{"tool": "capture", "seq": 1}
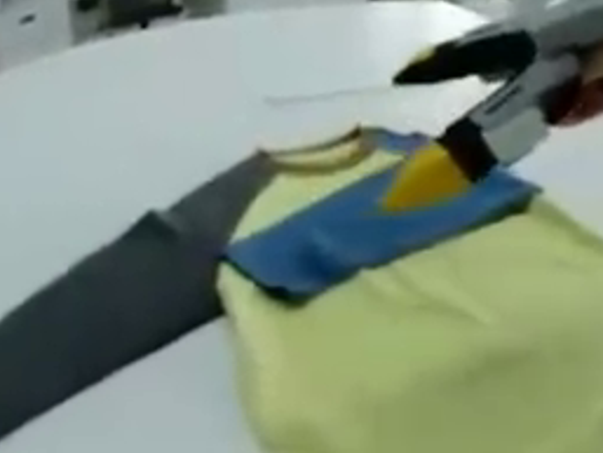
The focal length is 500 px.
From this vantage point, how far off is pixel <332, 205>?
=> I'd say 0.452 meters.
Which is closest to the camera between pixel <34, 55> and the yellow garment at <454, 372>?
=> That's the yellow garment at <454, 372>.
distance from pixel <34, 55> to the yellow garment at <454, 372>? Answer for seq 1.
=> Roughly 2.430 meters.
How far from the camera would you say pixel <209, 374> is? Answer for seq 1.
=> I'd estimate 0.309 meters.
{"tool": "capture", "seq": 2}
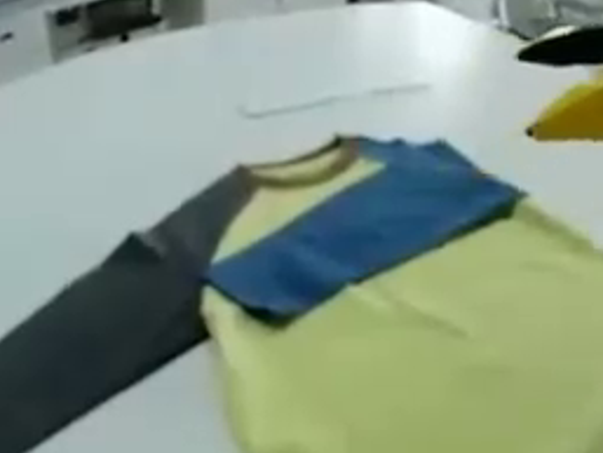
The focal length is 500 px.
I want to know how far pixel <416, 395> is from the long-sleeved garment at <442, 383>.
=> Somewhere around 0.020 meters.
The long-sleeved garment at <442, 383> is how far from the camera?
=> The long-sleeved garment at <442, 383> sits about 0.298 meters away.
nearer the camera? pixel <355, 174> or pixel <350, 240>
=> Going with pixel <350, 240>.
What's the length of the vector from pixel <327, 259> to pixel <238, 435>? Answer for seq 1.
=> Around 0.163 meters.
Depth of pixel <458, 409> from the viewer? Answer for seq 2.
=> Pixel <458, 409> sits about 0.280 meters away.
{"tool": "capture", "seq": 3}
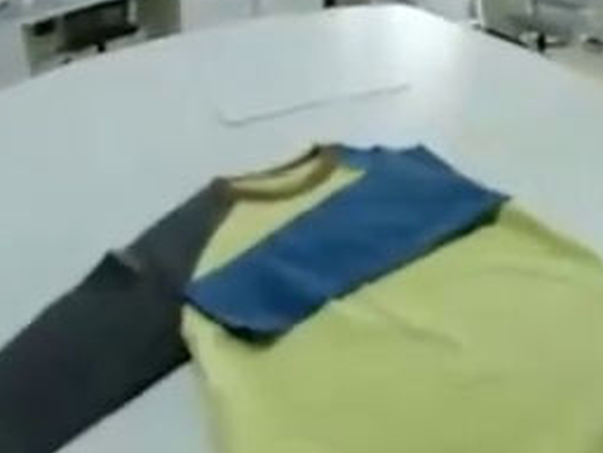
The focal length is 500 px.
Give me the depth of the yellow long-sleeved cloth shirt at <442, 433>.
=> 0.269 meters, roughly.
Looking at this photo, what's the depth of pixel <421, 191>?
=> 0.482 meters or so.
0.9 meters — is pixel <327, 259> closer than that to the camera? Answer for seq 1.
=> yes
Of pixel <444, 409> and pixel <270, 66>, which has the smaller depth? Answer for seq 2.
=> Going with pixel <444, 409>.
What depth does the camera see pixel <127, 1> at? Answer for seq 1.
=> Somewhere near 3.000 meters.
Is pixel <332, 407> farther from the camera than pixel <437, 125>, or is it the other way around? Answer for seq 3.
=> Probably pixel <437, 125>.
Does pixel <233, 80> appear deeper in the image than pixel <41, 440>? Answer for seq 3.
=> yes
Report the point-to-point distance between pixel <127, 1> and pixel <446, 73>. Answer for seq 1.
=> 3.293 meters or so.
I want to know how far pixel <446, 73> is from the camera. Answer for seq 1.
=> Approximately 0.351 meters.
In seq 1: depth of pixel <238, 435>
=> About 0.272 meters.
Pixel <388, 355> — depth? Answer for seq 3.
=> Looks like 0.322 meters.
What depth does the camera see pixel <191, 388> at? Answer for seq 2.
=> Around 0.310 meters.
